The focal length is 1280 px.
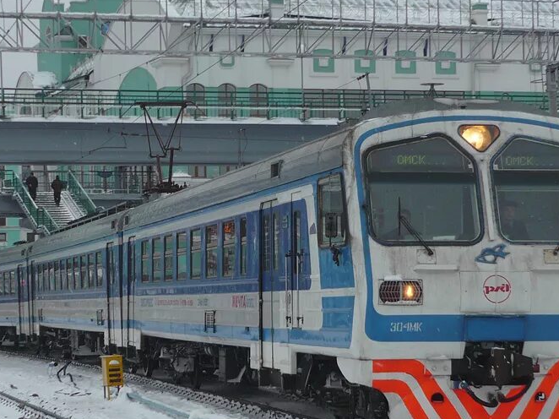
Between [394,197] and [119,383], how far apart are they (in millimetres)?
9108

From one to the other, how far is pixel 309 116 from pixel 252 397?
33.5 meters

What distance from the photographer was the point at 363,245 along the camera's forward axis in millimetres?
12009

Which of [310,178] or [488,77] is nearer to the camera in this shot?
[310,178]

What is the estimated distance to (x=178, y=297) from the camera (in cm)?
1904

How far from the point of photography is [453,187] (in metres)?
12.4

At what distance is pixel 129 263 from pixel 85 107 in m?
31.0

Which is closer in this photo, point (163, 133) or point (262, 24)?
point (262, 24)

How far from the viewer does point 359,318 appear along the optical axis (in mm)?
11951

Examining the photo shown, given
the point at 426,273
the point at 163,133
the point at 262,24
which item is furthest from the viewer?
the point at 163,133

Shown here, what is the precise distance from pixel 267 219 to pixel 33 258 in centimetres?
1824

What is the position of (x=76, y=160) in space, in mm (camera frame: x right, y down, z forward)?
(-6779, -1654, 42404)

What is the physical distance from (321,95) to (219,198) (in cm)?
4027

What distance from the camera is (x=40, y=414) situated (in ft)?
59.7

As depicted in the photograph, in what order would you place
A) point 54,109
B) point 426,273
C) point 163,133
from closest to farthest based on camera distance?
point 426,273
point 163,133
point 54,109

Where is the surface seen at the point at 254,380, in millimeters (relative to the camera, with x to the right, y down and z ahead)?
(-328, 2258, 16816)

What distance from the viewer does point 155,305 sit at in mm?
20562

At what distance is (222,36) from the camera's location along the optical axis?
2296 inches

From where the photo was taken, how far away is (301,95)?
190 feet

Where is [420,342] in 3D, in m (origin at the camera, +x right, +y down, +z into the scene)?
(1.30, 1.23, 11.87)

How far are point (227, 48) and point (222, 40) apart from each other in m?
0.58

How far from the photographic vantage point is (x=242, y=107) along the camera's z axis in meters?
40.9

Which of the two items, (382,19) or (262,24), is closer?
(262,24)
